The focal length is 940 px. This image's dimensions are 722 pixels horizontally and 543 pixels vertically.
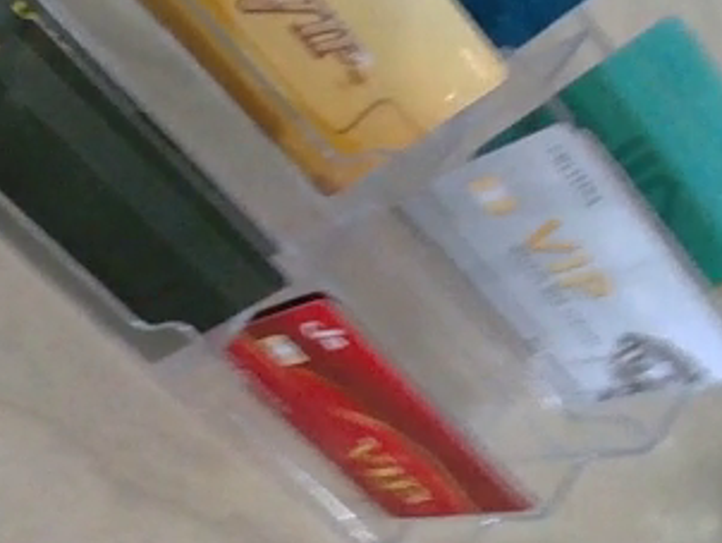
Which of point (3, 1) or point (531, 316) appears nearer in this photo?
point (3, 1)

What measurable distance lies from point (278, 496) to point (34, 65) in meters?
0.143

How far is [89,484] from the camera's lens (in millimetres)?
241

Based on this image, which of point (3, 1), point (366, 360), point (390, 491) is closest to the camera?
point (3, 1)

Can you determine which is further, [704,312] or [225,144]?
[704,312]

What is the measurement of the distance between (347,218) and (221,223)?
0.035m

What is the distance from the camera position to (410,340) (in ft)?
1.020

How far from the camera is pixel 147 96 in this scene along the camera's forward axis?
203mm

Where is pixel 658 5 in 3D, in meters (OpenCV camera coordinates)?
(0.119, -0.107, 0.407)

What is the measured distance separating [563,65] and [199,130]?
8.3 centimetres

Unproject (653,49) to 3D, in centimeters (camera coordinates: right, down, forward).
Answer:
(6.5, -5.0, 22.6)

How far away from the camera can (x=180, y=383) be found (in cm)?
26.0

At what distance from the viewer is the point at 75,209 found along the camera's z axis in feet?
0.725

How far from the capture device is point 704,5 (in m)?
0.426

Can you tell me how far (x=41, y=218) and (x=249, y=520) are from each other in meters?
0.107

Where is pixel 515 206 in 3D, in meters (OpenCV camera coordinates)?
(0.036, -0.015, 0.237)

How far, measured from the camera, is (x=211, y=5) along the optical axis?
0.693ft

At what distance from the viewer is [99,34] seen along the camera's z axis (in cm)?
20.7

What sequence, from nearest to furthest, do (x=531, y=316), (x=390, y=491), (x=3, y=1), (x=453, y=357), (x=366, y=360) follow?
1. (x=3, y=1)
2. (x=366, y=360)
3. (x=531, y=316)
4. (x=390, y=491)
5. (x=453, y=357)

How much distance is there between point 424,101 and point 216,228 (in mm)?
55

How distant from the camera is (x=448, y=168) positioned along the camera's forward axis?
0.235m

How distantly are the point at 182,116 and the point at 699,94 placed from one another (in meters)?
0.119

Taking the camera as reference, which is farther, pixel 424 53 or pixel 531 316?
pixel 531 316
